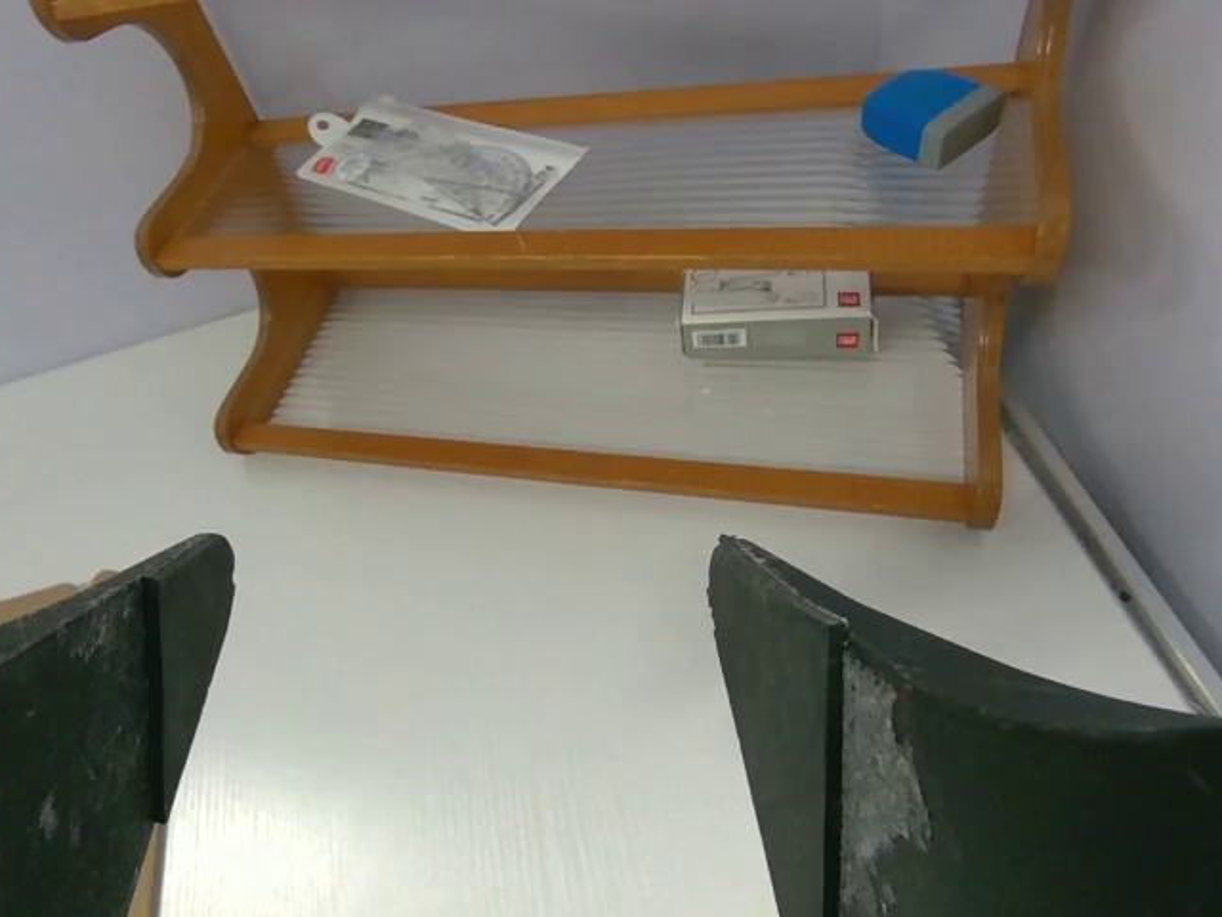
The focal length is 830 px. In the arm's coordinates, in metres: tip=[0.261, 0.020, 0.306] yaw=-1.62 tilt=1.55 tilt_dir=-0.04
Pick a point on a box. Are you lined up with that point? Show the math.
Box: pixel (757, 314)
Where the gripper would land if lowered straight down: (645, 895)
Gap right in the image ≈ 0.105 m
Gap up in the image ≈ 0.308 m
Image right, in the arm's axes = (cos(yaw), sin(yaw)) = (cos(-1.62), sin(-1.62)) = (-0.049, -0.999)
Image up, in the arm's axes = (-sin(yaw), cos(yaw)) = (0.999, -0.049)
Move = gap right × image right + gap up × image up = 0.105 × (-0.049, -0.999) + 0.308 × (0.999, -0.049) = (0.303, -0.120) m
Goal = tip + move = (0.261, 0.020) + (0.303, -0.120) = (0.564, -0.100) m
Length of the move = √(0.303² + (-0.120)²) = 0.326 m
Lined up (within 0.02 m)? 0.326 ≥ 0.02, so no
